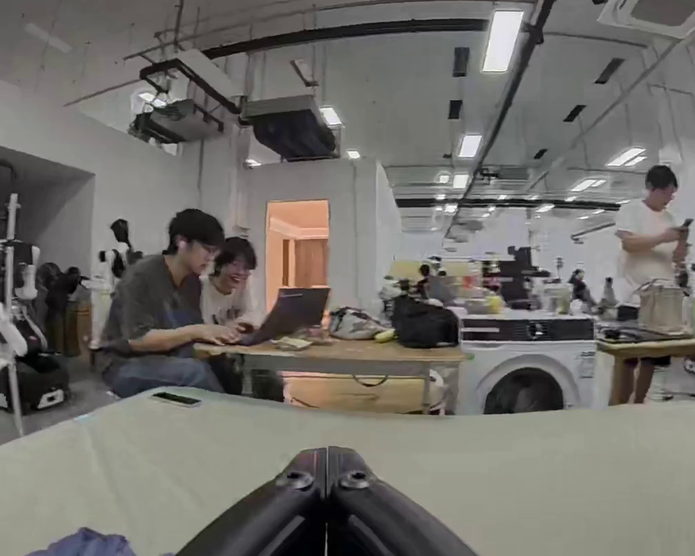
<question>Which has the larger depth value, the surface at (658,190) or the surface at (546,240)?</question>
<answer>surface at (546,240)</answer>
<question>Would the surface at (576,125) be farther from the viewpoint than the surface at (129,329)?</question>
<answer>yes</answer>
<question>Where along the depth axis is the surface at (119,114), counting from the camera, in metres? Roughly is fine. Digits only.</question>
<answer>5.6</answer>
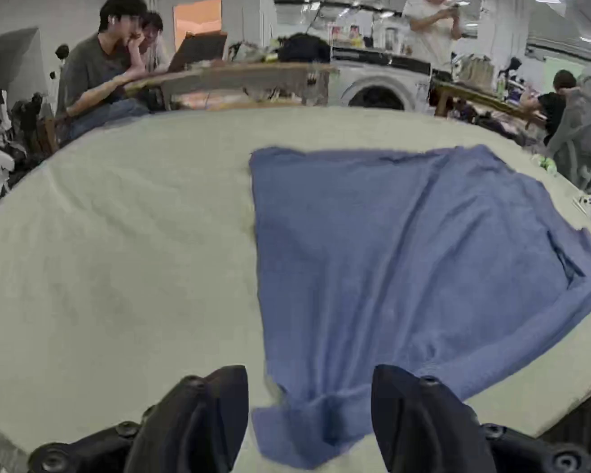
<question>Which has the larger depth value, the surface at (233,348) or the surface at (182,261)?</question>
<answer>surface at (182,261)</answer>
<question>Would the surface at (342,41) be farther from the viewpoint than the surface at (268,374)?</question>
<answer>yes</answer>
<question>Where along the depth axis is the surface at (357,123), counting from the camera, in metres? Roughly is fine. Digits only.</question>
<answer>0.7</answer>
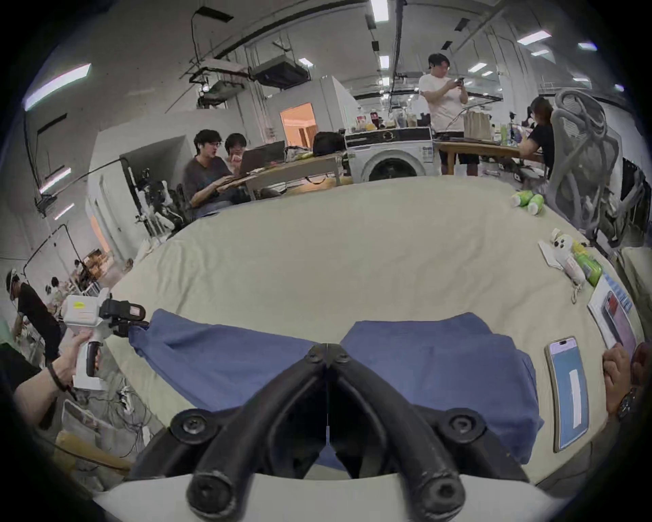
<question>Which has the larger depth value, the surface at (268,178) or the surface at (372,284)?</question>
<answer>surface at (268,178)</answer>
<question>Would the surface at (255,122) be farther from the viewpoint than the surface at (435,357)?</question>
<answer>yes</answer>
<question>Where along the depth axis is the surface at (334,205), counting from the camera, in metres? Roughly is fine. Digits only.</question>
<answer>0.7</answer>
